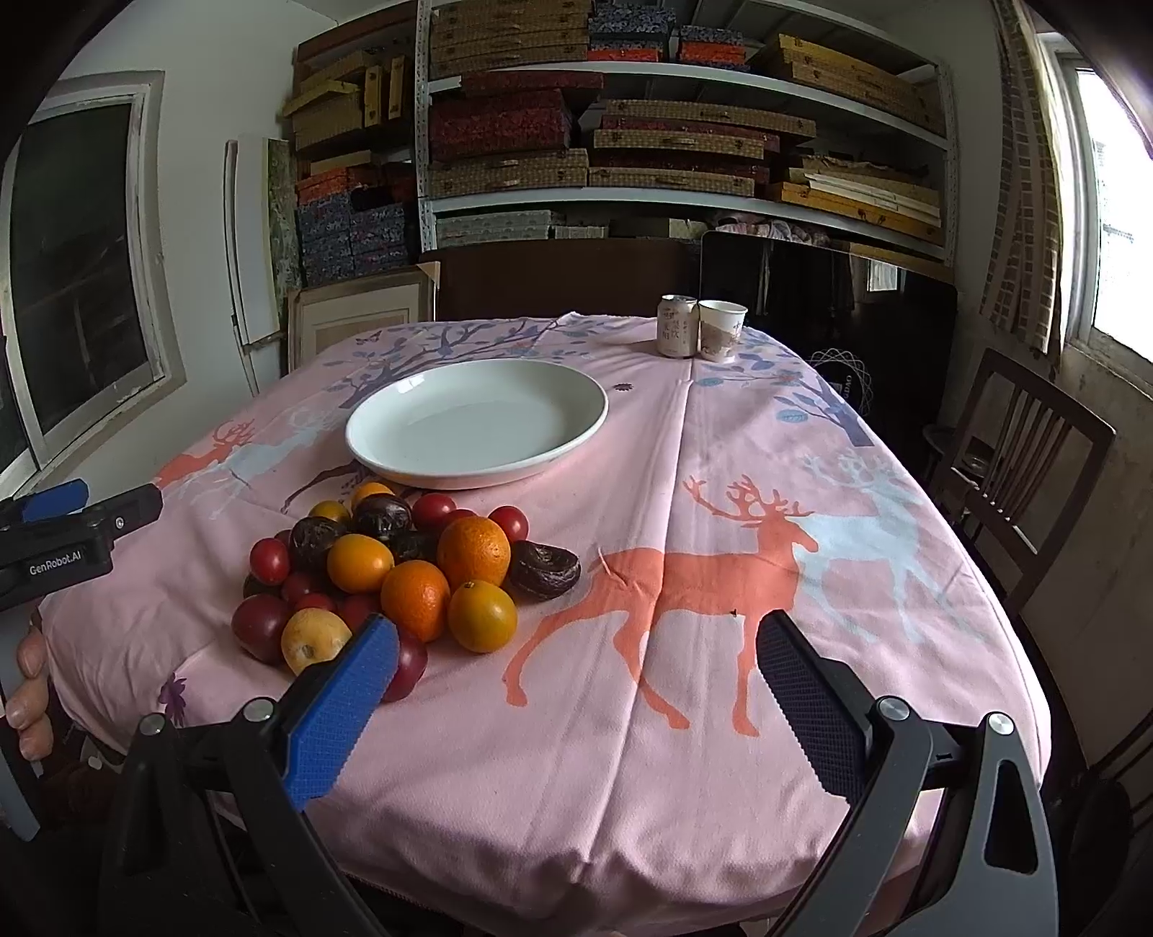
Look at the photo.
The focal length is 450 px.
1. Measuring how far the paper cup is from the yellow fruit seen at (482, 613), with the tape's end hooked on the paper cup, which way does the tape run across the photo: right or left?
Left.
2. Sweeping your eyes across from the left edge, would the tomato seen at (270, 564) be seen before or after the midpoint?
Before.
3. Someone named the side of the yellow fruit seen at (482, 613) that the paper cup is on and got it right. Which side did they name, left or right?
Right.
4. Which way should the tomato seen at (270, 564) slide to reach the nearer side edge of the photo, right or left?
Left.
